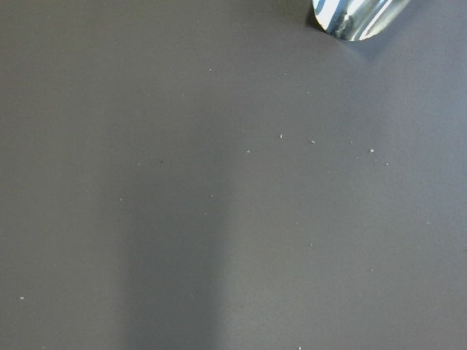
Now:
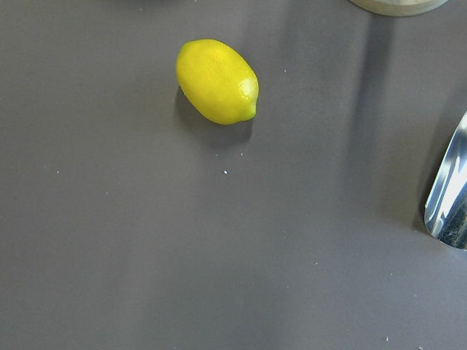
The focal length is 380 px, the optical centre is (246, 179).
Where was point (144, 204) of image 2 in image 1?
[30, 26]
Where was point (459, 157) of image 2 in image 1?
out of view
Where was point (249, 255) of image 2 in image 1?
[142, 67]
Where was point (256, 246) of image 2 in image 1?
[148, 58]
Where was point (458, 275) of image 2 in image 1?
[350, 69]
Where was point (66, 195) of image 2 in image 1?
out of view
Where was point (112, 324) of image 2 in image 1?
[15, 147]
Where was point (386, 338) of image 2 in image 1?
[280, 135]
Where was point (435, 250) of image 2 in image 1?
[328, 45]
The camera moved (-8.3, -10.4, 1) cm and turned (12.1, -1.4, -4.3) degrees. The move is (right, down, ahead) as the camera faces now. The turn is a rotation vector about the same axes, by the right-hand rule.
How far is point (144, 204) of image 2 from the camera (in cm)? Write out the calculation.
In image 1: (30, 26)
Lens distortion: small
Corrected for the turn = (30, 26) rotated by (-12.1, 1.4, 4.3) degrees = (63, 100)
Parallax in y = 100 - 204 = -104 px
Pixels from centre = 100 - 179 = -79 px
Depth = (focal length × move down - pixels from centre × move ahead) / parallax = (380 × (-10.4) - (-79) × 1) / (-104) = (-3952 - (-79)) / (-104) = -3873 / (-104) = 37.2 cm
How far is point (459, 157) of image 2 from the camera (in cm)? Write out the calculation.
In image 1: out of view, so can't triangulate
Estimated depth ≈ 32.8 cm
